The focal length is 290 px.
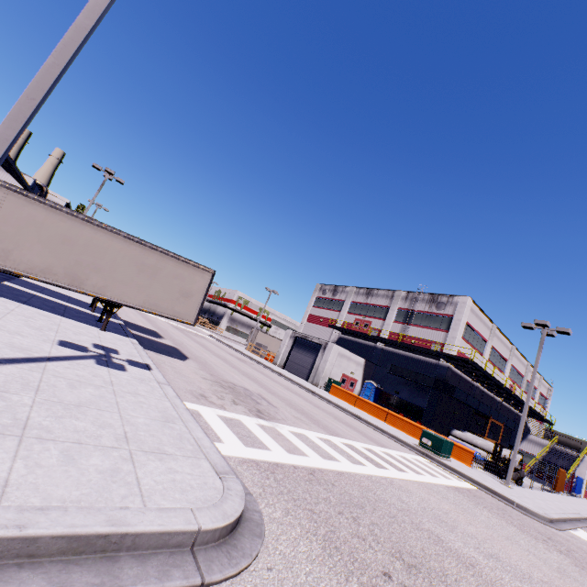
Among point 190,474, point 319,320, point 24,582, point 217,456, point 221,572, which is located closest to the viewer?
point 24,582

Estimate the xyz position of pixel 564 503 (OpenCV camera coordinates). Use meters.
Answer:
(19.06, 14.80, 20.64)

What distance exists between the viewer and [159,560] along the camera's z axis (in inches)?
113

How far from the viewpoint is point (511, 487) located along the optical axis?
16.9 metres

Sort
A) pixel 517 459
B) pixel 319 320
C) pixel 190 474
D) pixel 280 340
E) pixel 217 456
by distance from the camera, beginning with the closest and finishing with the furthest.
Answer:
pixel 190 474, pixel 217 456, pixel 517 459, pixel 319 320, pixel 280 340

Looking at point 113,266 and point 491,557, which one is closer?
point 491,557

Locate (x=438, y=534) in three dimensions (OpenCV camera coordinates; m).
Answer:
(3.28, 5.43, 6.62)

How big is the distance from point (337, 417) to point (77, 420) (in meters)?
15.3

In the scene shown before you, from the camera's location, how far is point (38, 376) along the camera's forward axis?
529 cm

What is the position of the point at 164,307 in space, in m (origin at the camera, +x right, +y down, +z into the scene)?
(-5.74, 0.63, 13.07)

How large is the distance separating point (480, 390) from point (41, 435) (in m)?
41.9

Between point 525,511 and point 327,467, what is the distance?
1166 cm

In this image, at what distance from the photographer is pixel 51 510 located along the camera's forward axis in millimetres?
2639

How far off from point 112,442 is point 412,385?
107 feet

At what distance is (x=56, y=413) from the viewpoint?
4324mm

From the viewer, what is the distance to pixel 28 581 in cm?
222

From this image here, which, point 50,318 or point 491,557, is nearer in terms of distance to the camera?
point 491,557

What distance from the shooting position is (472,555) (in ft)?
20.6

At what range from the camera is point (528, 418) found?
154 feet

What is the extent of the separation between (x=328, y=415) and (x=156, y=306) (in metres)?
11.2

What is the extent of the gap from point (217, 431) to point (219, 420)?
2.91 feet

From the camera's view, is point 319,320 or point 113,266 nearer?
point 113,266

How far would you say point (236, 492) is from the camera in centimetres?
422
